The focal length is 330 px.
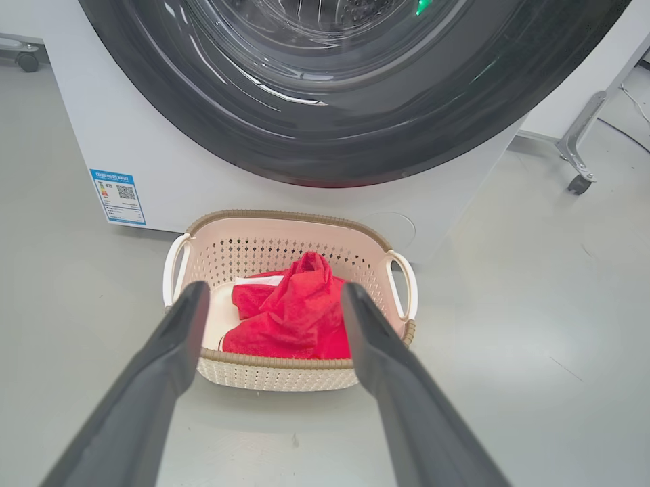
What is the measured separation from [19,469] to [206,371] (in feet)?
0.722

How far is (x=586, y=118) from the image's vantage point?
102.2cm

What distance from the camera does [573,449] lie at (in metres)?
0.473

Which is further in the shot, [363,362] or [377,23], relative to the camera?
[377,23]

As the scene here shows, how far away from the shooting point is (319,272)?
36.8 cm

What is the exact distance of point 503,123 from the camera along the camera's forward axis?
0.308m

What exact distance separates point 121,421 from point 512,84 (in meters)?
0.352

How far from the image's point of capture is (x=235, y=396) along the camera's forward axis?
0.404m

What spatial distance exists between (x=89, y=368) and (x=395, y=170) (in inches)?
17.14

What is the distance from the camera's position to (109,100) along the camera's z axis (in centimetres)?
37.4

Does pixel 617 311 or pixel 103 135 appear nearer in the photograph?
pixel 103 135

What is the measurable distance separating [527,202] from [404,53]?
71.6cm

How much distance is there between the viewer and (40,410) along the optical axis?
1.084ft

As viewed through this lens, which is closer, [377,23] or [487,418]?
[377,23]

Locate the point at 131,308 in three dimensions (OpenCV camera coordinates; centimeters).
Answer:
(-27.9, 9.5, 44.7)

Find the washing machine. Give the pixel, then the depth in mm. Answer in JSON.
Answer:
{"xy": [153, 155], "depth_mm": 430}

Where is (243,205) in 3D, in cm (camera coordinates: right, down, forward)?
(-12.3, -5.7, 49.8)

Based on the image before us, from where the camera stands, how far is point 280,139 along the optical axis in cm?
38.0
